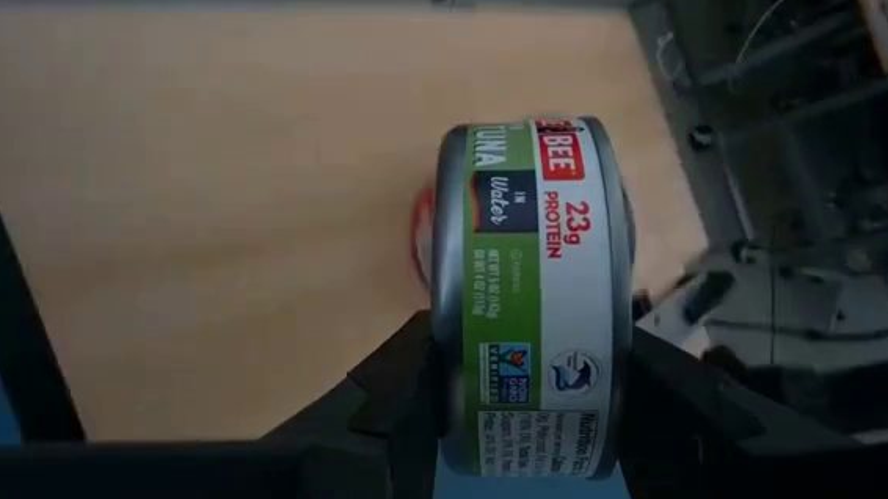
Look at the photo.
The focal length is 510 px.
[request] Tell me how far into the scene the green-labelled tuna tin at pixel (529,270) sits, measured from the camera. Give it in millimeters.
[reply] 87 mm.
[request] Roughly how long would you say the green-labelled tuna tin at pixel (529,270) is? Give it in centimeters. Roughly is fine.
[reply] 7 cm.
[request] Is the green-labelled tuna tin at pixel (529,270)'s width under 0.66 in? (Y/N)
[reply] N.
